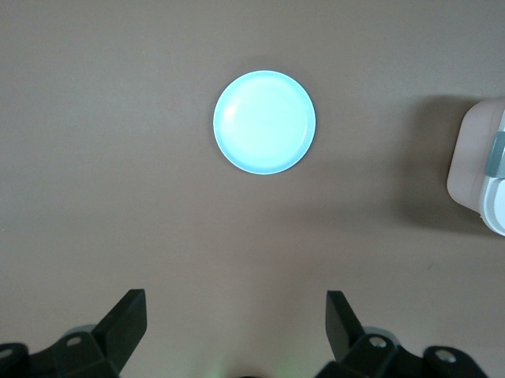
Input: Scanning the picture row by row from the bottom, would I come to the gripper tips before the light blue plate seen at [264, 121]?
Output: Yes.
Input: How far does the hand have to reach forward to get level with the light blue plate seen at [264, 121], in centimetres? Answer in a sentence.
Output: Looking down the gripper's axis, the fingertips are behind the light blue plate seen at [264, 121] by 41.7 centimetres.
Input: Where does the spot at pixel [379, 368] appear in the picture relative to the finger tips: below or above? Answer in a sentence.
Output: The spot at pixel [379, 368] appears below the finger tips in the picture.
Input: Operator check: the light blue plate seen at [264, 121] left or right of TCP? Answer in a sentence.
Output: Aligning the TCP with the light blue plate seen at [264, 121] requires a shift to the right.
